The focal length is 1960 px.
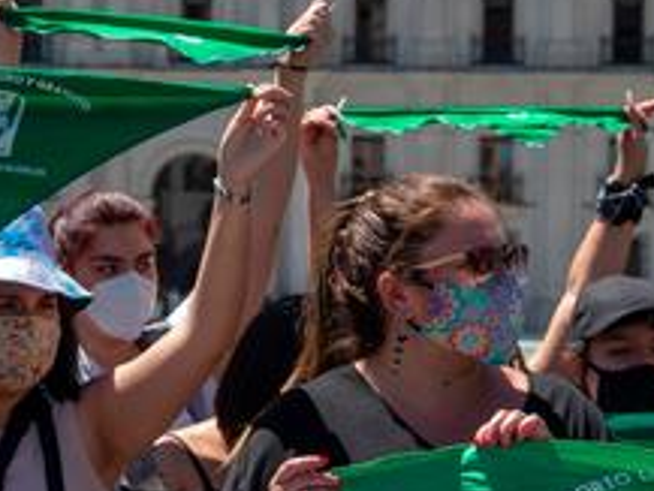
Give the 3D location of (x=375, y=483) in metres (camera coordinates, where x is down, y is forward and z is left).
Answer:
(0.38, 3.14, -0.08)

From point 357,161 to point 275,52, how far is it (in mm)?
39839

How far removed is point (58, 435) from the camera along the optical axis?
11.6ft

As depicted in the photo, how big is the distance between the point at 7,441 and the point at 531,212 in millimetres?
40837

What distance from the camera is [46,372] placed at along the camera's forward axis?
359cm

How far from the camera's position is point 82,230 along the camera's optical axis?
16.1ft

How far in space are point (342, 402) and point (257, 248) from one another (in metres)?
0.65

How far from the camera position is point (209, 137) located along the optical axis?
4449 centimetres

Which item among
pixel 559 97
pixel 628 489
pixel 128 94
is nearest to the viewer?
pixel 628 489

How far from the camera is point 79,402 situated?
362 cm

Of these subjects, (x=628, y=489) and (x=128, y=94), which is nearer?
(x=628, y=489)

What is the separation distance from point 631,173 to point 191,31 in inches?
52.9

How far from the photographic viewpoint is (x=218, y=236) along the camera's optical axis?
12.3 feet

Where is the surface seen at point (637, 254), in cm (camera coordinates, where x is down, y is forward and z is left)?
(21, 4493, -706)

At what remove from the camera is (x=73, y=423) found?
11.7 feet

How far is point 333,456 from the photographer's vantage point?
10.6ft

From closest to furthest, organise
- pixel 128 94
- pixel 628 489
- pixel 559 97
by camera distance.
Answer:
pixel 628 489
pixel 128 94
pixel 559 97

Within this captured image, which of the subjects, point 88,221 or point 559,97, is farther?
point 559,97

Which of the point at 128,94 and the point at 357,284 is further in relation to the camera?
the point at 128,94

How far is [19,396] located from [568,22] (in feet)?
138

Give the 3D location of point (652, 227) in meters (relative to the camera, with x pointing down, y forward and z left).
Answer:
(-0.40, 44.36, -7.30)

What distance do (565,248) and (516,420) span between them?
134ft

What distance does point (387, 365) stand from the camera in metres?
3.40
